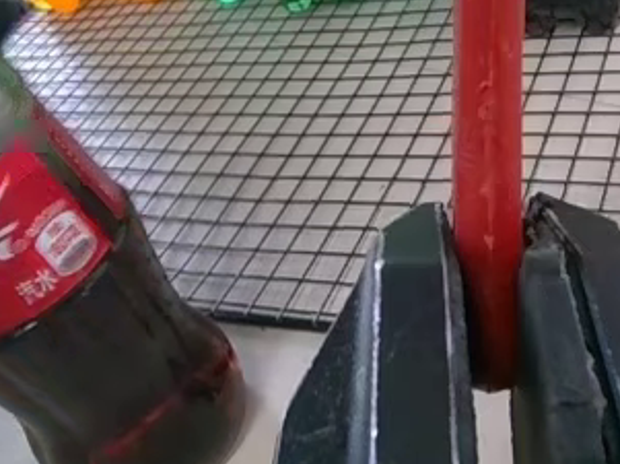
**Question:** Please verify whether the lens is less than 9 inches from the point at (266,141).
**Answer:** no

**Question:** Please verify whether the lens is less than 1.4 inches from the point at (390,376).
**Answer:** no

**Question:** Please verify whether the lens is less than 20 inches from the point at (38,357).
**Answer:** yes

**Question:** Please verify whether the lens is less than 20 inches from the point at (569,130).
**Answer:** yes

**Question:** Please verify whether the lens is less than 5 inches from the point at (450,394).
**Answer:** yes

